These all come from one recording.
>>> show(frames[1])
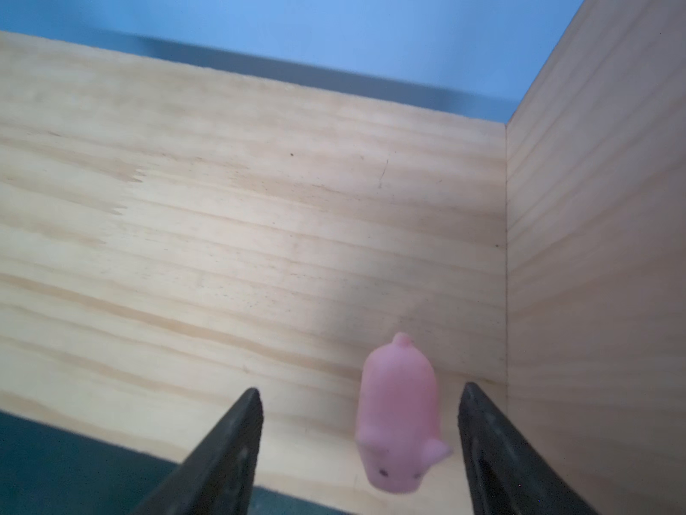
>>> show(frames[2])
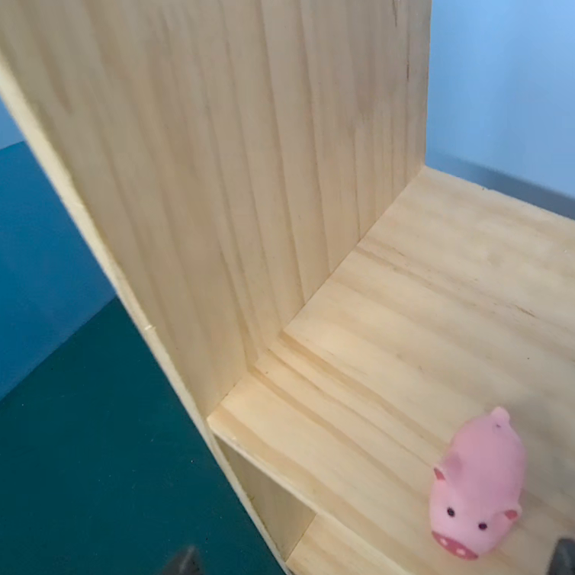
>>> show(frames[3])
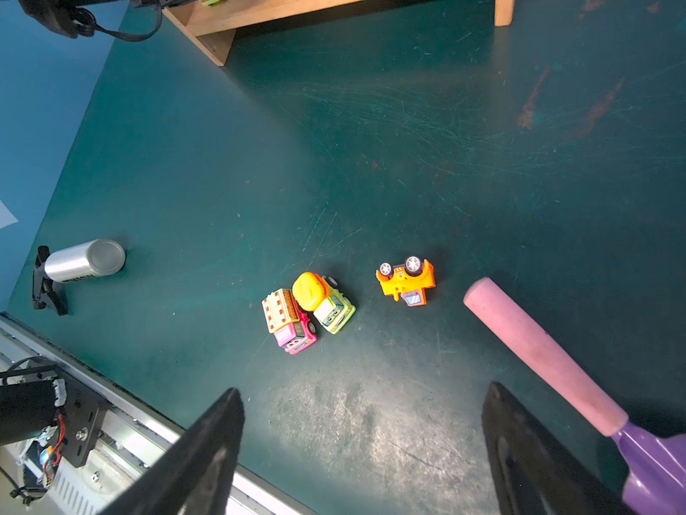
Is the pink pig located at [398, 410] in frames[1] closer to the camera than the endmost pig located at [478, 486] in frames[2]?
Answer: yes
